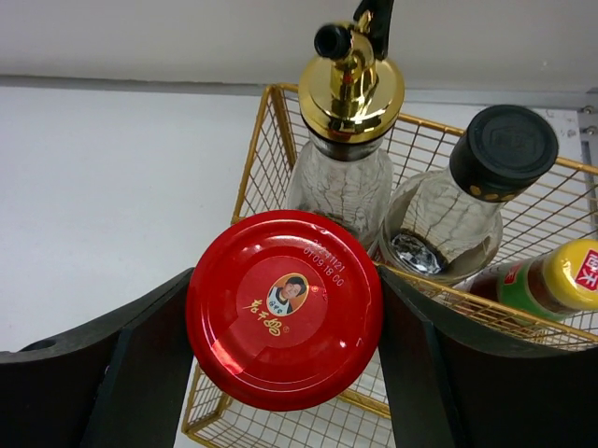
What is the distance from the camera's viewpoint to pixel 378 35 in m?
0.097

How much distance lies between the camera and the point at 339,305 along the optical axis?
0.112 metres

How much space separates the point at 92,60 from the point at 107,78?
0.035 m

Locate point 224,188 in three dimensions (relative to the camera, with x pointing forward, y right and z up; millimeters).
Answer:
(453, -93, 47)

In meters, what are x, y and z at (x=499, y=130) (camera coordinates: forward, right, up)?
(0.130, 0.070, 0.034)

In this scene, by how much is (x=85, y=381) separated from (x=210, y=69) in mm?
501

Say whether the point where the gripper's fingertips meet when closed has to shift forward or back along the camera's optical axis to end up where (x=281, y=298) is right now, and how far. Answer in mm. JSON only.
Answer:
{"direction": "back", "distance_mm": 36}

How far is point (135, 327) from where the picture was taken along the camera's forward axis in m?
0.086

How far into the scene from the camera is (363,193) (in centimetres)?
17.4

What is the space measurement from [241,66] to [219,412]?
41.3cm

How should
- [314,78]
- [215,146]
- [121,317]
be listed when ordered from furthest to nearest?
[215,146]
[314,78]
[121,317]

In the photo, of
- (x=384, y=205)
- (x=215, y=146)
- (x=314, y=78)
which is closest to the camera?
(x=314, y=78)

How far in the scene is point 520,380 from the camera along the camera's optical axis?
0.047 metres

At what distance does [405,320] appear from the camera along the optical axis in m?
0.096

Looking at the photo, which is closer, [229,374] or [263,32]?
[229,374]

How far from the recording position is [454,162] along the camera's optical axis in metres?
0.142

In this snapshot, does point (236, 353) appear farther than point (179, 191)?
No

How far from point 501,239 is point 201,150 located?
379 millimetres

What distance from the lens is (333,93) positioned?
11.5 cm

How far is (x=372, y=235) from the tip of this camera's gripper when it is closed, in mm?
75

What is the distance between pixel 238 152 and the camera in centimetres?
46.7

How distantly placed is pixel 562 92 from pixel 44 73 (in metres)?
0.711

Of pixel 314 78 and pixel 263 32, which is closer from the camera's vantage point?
pixel 314 78

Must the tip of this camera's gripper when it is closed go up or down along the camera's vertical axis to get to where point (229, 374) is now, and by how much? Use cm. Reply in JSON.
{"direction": "down", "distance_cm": 2.3}

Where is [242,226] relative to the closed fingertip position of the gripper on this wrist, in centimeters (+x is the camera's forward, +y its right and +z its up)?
(-2.8, -1.4, 1.9)

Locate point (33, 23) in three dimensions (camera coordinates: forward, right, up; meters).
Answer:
(0.453, -0.332, 0.252)

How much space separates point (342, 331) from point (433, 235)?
0.328 ft
